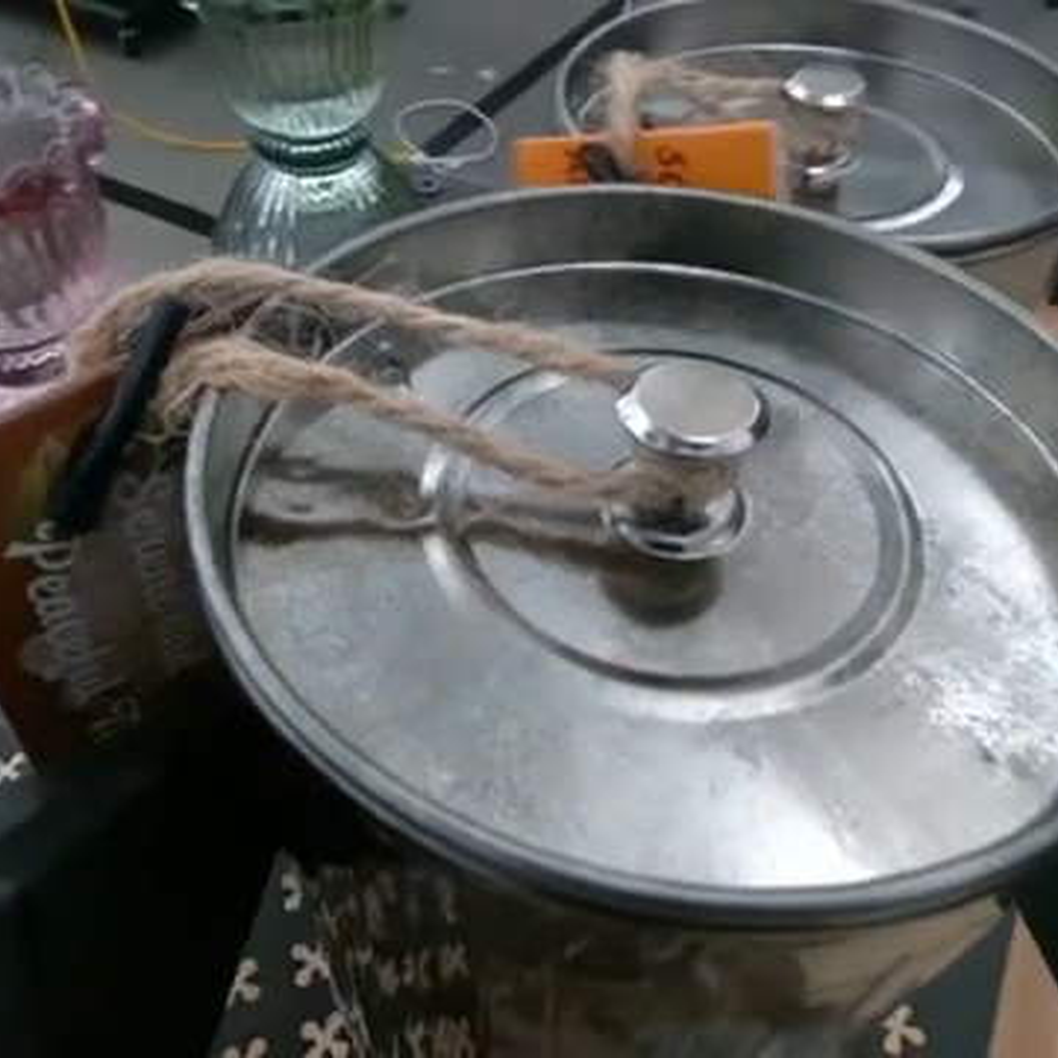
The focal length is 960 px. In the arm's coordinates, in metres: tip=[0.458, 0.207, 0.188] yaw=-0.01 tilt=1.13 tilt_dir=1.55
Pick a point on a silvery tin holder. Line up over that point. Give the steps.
Silvery tin holder: pixel (689, 559)
Spot straight below the gripper: (636, 704)
Error right in the image ≈ 0.002 m
Error up in the image ≈ -0.002 m
Image right, in the arm's axes = (cos(yaw), sin(yaw)) = (cos(-0.01), sin(-0.01)) = (1.000, -0.010)
Image up, in the arm's axes = (-sin(yaw), cos(yaw)) = (0.010, 1.000)
Move = error right × image right + error up × image up = 0.002 × (1.000, -0.010) + (-0.002) × (0.010, 1.000) = (0.002, -0.002) m
New position = tip + move = (0.458, 0.207) + (0.002, -0.002) = (0.460, 0.205) m
Distance to move = √(0.002² + (-0.002)²) = 0.003 m
Lined up before the move (within 0.02 m)? 0.003 < 0.02, so yes
